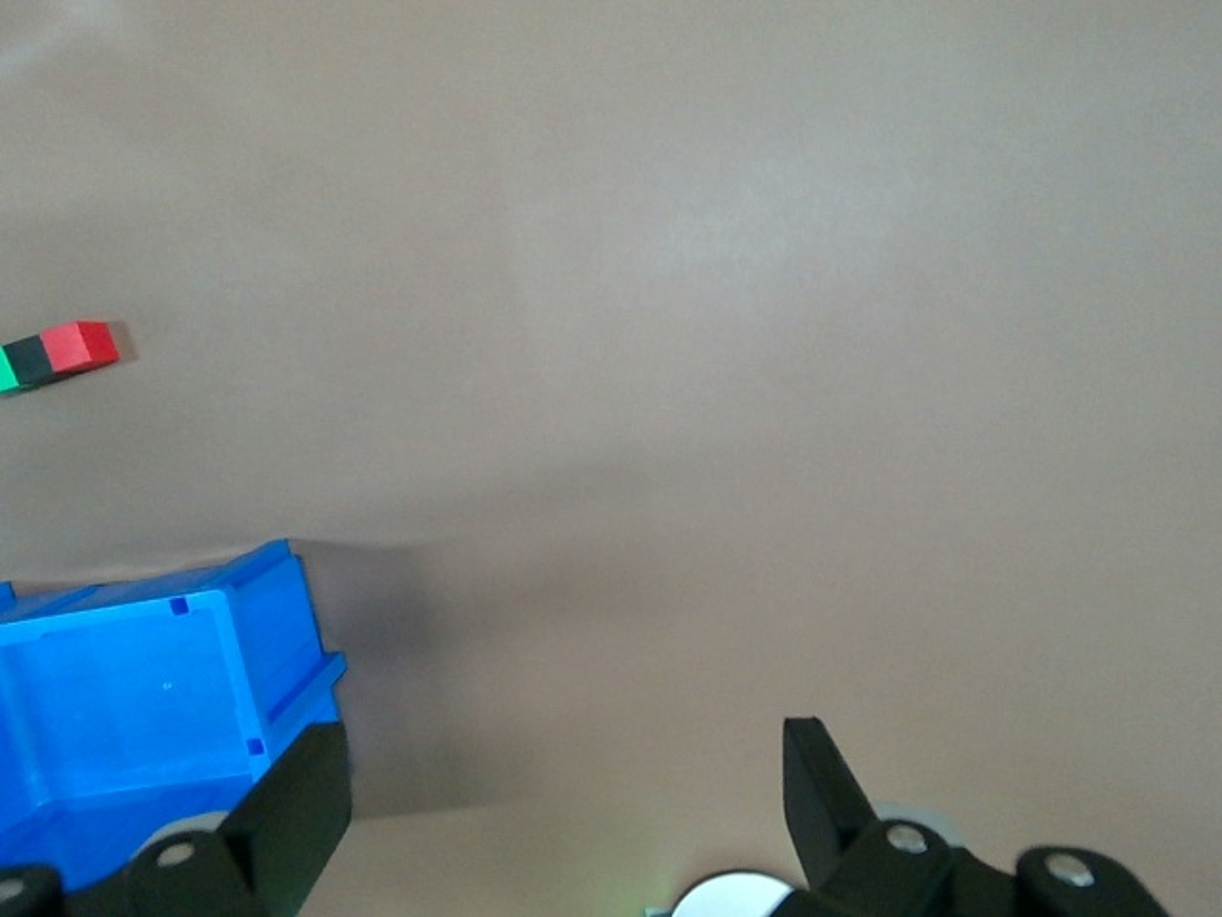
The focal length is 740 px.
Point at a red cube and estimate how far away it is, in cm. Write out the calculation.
Location: (79, 344)
Opposite edges: (73, 324), (87, 369)
Size in pixels = sqrt((87 - 73)^2 + (369 - 324)^2) = 47 px
Physical size ≈ 4.0 cm
Distance from the camera = focal length * physical size / size in pixels = 740 * 4.0 / 47 = 63.0 cm
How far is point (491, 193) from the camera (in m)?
0.62
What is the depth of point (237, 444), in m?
0.67
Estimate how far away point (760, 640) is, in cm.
67.1
